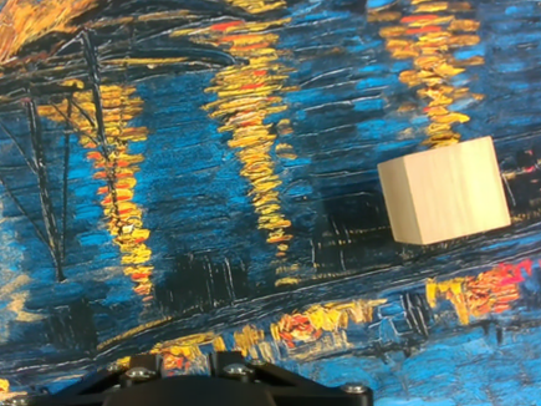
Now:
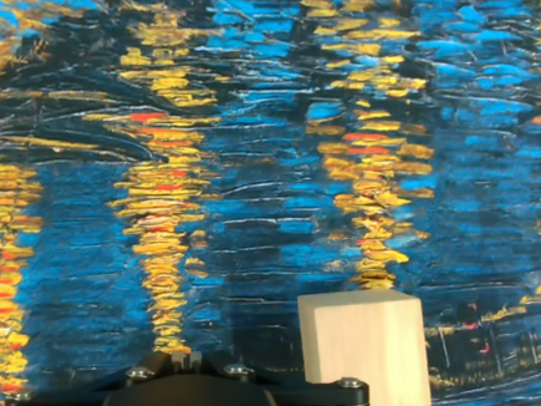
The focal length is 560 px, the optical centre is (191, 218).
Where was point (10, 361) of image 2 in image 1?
[136, 253]
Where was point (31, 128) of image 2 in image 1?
[127, 50]
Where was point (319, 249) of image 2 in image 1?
[391, 121]
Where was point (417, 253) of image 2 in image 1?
[476, 112]
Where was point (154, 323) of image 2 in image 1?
[255, 204]
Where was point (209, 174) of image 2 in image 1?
[287, 70]
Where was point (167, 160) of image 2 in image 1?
[248, 62]
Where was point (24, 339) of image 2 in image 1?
[145, 233]
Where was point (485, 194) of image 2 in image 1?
[528, 55]
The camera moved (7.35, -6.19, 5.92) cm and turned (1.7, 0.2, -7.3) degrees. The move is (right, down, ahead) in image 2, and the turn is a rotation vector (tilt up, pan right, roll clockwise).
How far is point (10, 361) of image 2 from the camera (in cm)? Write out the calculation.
In image 1: (136, 253)
Lens distortion: small
Without the rotation = (136, 253) rotated by (-1.7, -0.2, 7.3) degrees = (129, 262)
Disparity in x = 129 - 10 = 119 px
Pixels from centre = 129 - 191 = -62 px
Depth = (focal length · move right - pixels from centre · move ahead) / disparity = (560 · 7.35 - (-62) · 5.92) / 119 = (4116 - (-367.04)) / 119 = 4483.04 / 119 = 37.7 cm
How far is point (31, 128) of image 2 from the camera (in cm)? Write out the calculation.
In image 1: (127, 50)
Lens distortion: small
Without the rotation = (127, 50) rotated by (-1.7, -0.2, 7.3) degrees = (146, 61)
Disparity in x = 146 - 31 = 115 px
Pixels from centre = 146 - 191 = -45 px
Depth = (focal length · move right - pixels from centre · move ahead) / disparity = (560 · 7.35 - (-45) · 5.92) / 115 = (4116 - (-266.4)) / 115 = 4382.4 / 115 = 38.1 cm
